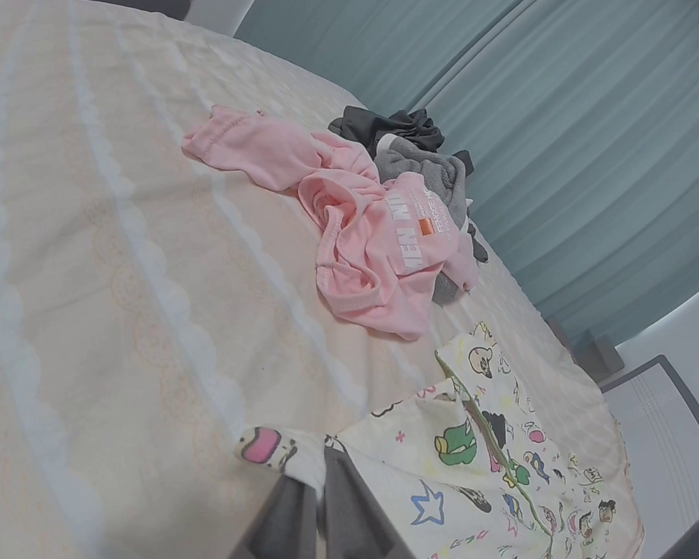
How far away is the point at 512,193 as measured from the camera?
1320 mm

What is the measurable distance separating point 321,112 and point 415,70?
112.0 cm

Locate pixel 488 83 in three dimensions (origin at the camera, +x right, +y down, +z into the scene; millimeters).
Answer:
(722, -1002, 1201)

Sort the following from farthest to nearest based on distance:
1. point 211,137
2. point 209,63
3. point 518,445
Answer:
point 209,63 > point 518,445 > point 211,137

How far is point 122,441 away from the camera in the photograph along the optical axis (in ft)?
0.24

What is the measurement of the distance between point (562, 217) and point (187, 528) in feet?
5.56

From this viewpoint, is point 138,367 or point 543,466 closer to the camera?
point 138,367

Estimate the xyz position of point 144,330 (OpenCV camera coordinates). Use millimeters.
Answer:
(-94, 22, 107)

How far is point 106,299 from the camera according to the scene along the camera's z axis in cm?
10.1

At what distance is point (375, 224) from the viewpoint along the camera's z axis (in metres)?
0.28

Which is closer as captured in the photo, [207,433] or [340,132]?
[207,433]

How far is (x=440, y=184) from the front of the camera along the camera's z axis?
1.127ft

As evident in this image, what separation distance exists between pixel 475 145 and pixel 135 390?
1.63m

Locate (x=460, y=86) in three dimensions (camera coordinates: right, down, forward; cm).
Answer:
(59.2, -100.6, 126.5)

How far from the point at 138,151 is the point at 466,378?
35.3 cm

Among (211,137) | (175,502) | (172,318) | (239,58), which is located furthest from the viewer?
(239,58)

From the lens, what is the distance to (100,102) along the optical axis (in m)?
0.17

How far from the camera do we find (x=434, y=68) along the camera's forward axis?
4.200 feet

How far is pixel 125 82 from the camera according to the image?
0.20 m

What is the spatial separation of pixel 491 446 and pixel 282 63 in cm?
113.8

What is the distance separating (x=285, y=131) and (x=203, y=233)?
0.14 meters

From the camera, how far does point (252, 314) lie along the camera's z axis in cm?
15.7

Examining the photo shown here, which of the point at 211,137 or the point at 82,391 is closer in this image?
the point at 82,391
